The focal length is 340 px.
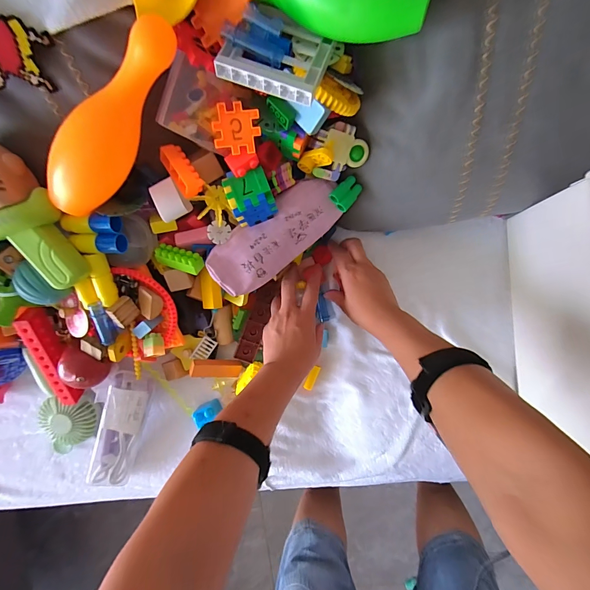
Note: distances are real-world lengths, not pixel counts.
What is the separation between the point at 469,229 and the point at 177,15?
17.74 inches

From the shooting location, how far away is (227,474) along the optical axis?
275 millimetres

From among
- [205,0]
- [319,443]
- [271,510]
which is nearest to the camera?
[205,0]

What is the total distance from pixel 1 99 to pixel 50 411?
42.3 cm

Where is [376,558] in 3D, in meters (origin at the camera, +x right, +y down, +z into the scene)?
(0.244, 0.793, 1.009)

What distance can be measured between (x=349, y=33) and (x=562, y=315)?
382 millimetres

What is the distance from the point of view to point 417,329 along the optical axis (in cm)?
39.1

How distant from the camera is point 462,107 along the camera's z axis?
343 mm

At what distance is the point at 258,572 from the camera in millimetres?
1054

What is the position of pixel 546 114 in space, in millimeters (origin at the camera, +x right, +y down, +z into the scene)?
(265, -190, 352)

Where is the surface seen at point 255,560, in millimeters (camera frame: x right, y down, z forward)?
(-126, 841, 1062)

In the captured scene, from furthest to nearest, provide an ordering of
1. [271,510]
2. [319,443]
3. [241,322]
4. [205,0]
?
[271,510]
[319,443]
[241,322]
[205,0]

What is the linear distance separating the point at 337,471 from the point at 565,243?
1.491 feet

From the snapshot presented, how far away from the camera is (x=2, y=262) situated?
399 mm

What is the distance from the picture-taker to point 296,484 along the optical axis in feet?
1.850

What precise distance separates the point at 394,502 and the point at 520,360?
68.8 centimetres

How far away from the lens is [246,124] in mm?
355

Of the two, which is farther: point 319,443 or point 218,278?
point 319,443

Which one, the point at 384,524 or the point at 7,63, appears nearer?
the point at 7,63

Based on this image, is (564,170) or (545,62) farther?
(564,170)

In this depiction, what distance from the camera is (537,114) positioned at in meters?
0.357

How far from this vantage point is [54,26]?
29.7 cm

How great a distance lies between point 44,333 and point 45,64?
12.66 inches
